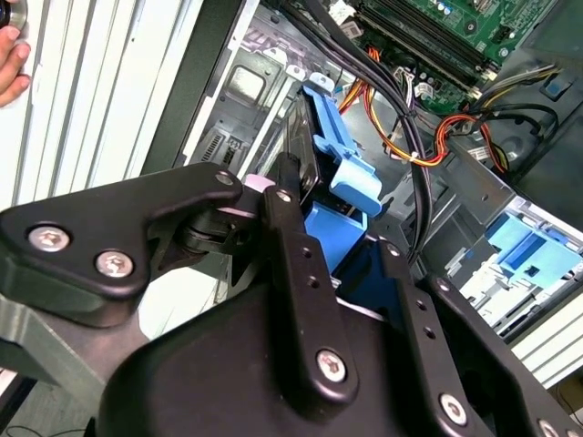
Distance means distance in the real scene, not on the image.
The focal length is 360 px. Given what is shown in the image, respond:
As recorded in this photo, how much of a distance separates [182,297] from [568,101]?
543mm

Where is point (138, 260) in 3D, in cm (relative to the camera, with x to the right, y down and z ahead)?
(-3.0, 0.9, 7.1)

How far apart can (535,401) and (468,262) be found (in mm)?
208

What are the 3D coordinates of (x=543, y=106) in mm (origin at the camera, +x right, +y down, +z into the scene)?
(247, -107, 348)

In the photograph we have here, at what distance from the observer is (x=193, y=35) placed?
0.20 metres

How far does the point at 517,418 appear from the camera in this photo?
8.1 cm

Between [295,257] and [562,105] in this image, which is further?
[562,105]

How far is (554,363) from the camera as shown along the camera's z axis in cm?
60.8

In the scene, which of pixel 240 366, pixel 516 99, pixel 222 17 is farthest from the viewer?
pixel 516 99

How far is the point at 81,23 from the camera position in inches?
14.07

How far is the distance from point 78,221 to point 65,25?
0.39 meters

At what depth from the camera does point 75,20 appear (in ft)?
1.17

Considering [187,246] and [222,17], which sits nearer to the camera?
[187,246]

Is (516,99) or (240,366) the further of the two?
(516,99)

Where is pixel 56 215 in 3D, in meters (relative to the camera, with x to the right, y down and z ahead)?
(-0.046, 0.000, 0.071)

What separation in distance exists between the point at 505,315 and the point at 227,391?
1.132ft

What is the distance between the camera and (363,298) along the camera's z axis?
114mm

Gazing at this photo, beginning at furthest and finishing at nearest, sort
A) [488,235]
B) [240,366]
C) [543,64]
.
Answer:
[543,64], [488,235], [240,366]

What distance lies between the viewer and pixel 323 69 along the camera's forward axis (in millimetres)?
313

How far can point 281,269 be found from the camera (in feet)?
0.28

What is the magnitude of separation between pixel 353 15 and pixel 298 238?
295 millimetres

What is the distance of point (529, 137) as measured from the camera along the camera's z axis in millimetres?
401

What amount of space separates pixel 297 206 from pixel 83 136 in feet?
1.31
